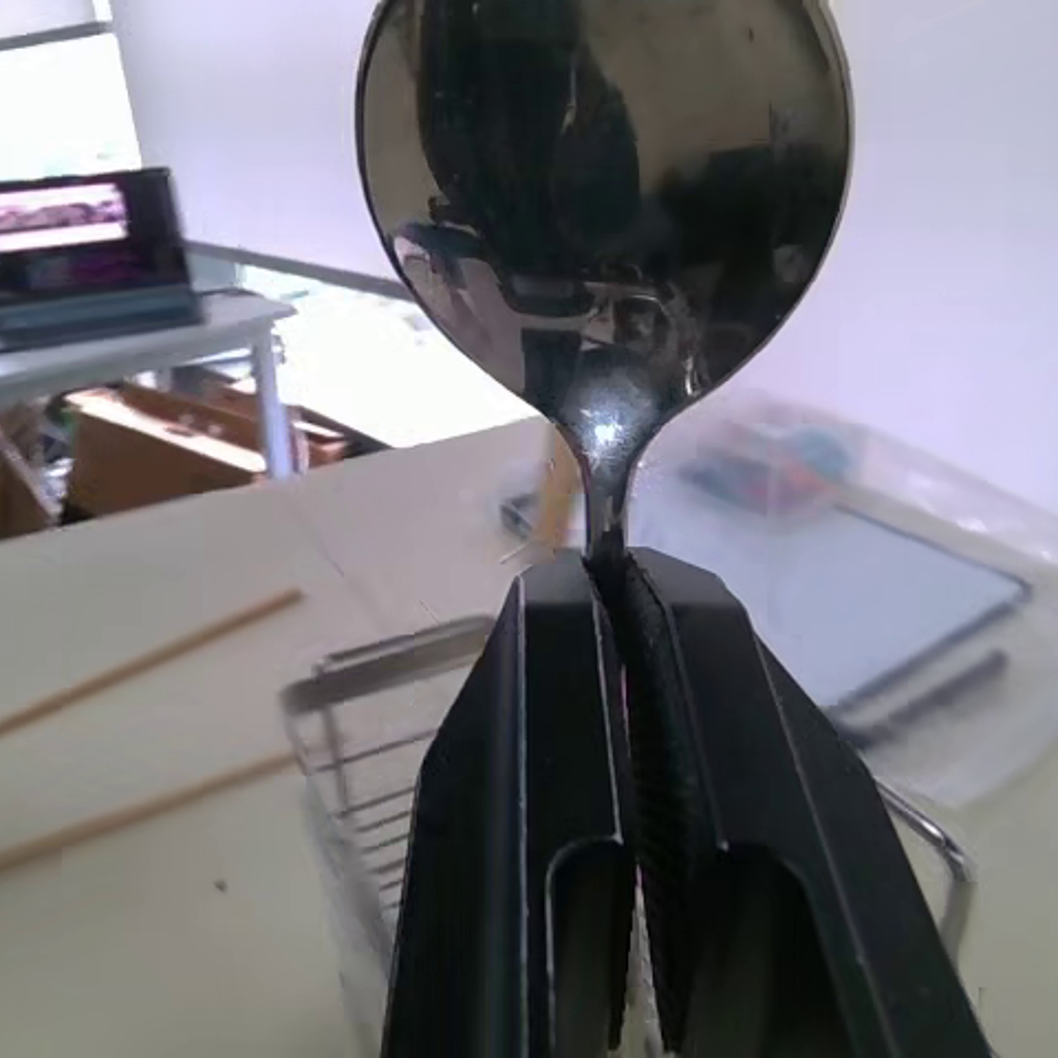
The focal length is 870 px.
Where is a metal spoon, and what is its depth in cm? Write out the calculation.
Location: (629, 203)
Opposite edges: (404, 281), (810, 281)
Size in pixels = 810 - 404 = 406 px
Physical size ≈ 4.8 cm
Depth = focal length * physical size / size in pixels = 870 * 4.8 / 406 = 10.3 cm
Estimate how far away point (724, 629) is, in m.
0.08
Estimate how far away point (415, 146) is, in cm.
10.2
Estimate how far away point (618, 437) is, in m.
0.10
